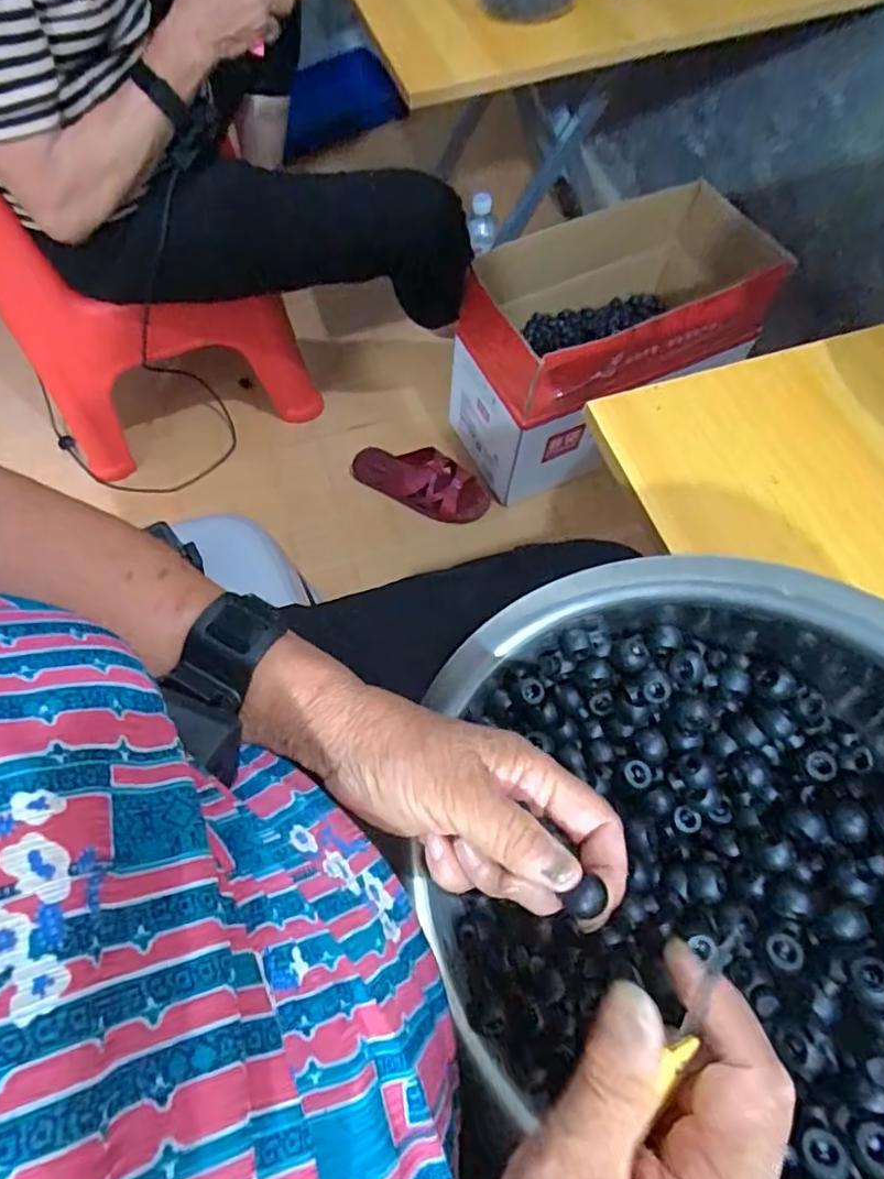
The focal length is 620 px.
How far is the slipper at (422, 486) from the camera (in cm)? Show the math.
Edge pixels: (362, 449), (486, 513)
Real span across the view ≈ 22.6 cm
Apparent span = √((486 − 362)² + (513 − 449)²) = 140 px
Depth = focal length × real span / apparent span = 620 × 22.6 / 140 = 100.1 cm
